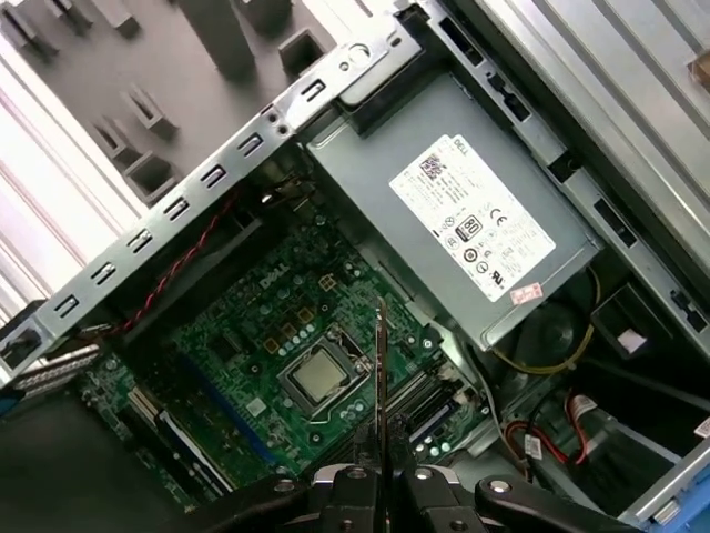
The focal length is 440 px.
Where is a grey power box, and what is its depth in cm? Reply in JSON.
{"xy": [455, 194], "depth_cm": 21.5}
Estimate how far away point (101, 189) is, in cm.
36.3
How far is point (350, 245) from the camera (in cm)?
35.6
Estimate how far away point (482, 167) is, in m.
0.214
